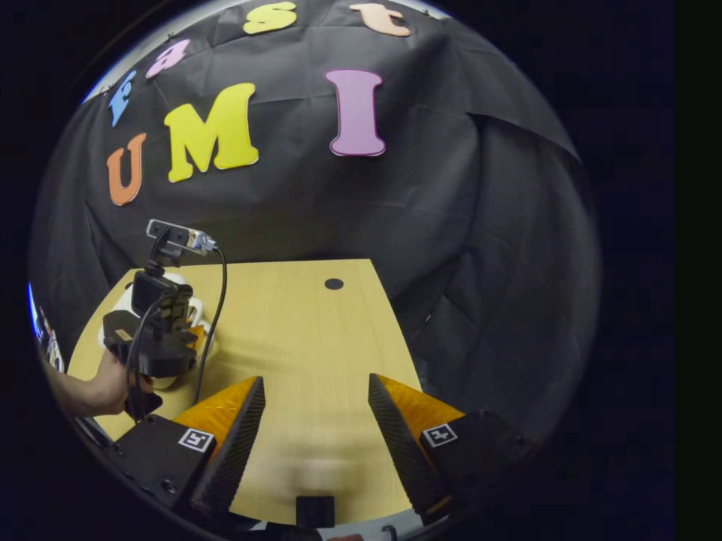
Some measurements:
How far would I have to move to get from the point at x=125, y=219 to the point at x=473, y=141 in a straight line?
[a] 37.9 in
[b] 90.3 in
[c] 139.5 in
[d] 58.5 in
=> d
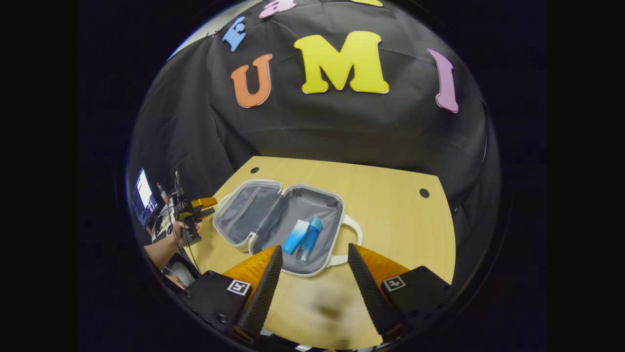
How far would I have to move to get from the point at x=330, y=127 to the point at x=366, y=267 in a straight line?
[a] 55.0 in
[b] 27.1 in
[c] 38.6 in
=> b
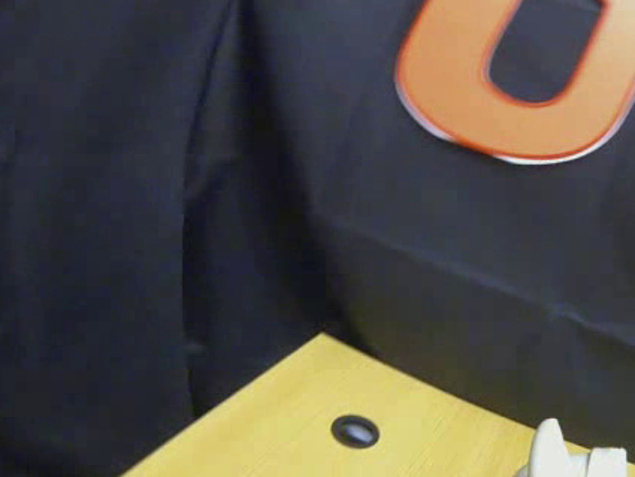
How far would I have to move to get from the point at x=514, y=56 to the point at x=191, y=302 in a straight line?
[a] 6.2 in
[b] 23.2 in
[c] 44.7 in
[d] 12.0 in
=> b
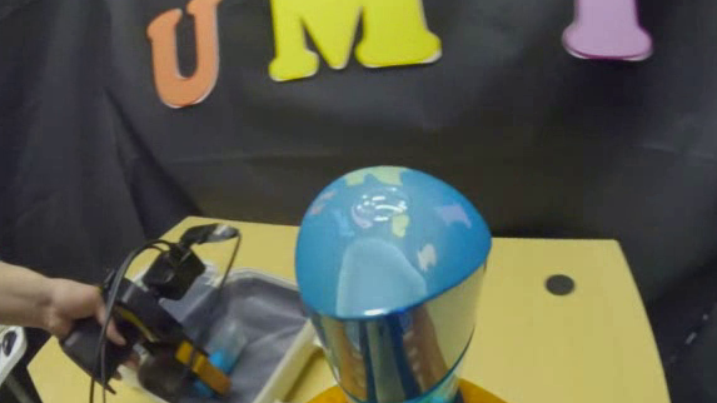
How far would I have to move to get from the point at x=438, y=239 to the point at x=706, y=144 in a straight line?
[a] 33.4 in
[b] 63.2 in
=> a
